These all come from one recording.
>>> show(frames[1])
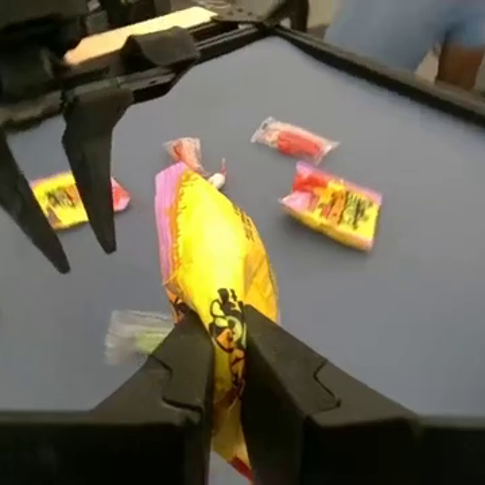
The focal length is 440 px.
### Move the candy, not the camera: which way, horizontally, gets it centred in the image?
left

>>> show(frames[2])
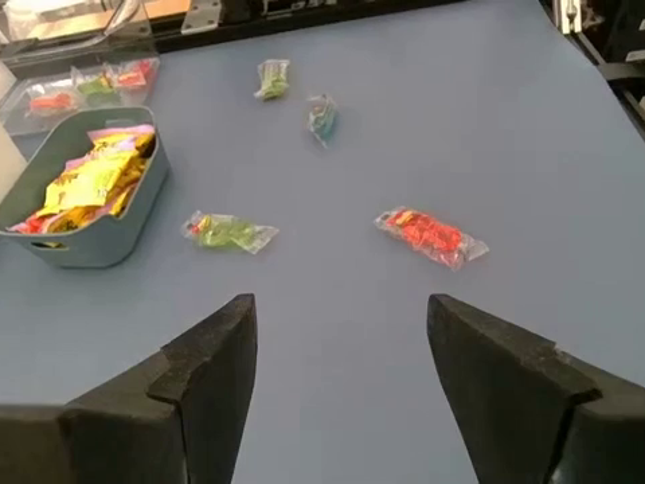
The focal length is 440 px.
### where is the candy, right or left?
right

